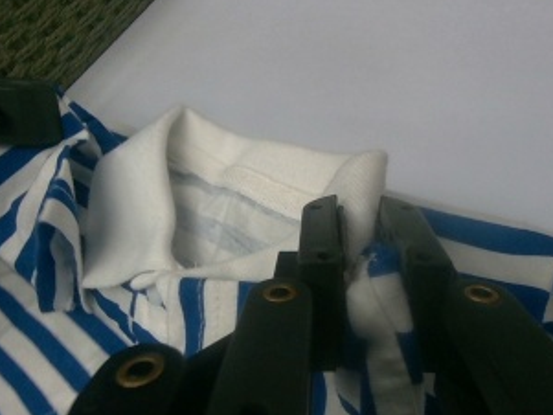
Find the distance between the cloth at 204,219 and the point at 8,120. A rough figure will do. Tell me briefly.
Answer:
Somewhere around 0.09 meters.
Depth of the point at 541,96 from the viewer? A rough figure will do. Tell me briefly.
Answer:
0.17 meters from the camera.
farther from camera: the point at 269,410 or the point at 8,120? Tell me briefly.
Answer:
The farther one is the point at 8,120.
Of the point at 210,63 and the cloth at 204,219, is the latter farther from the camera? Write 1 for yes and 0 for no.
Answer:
0
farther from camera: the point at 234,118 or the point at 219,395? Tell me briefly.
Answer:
It would be the point at 234,118.
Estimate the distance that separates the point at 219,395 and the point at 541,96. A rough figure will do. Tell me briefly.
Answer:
0.19 meters or so.
